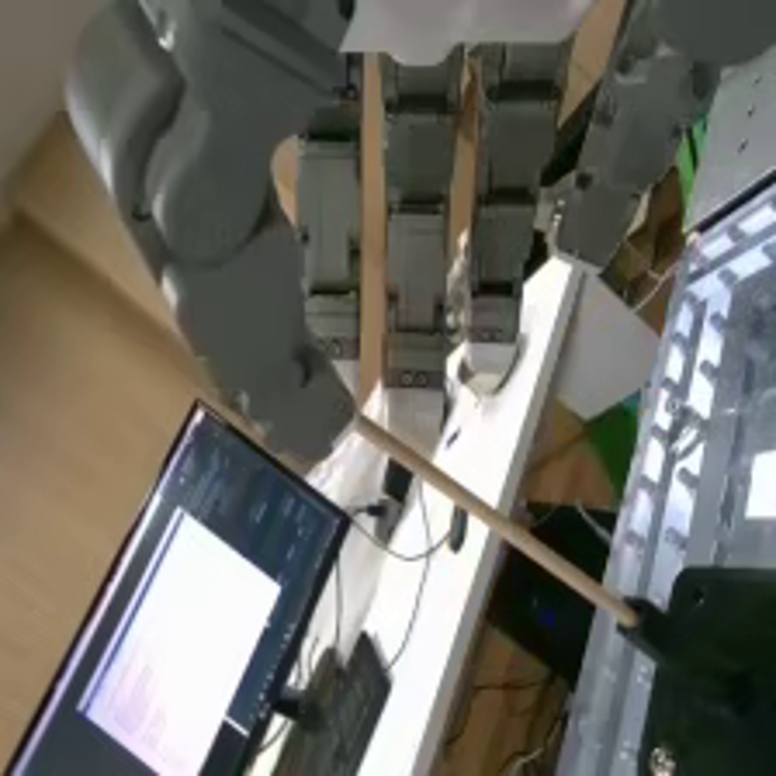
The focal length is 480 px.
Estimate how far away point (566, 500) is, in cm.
168.5
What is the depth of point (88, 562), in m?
2.236
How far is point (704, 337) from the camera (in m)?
0.267
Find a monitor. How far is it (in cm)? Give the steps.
Position in the image: (185, 656)
Edges: (105, 587), (287, 680)
Size in pixels = √((287 - 105)² + (680 - 587)²) = 204 px
Physical size ≈ 32.4 cm
Distance from the camera = focal length · physical size / size in pixels = 480 · 32.4 / 204 = 76.2 cm
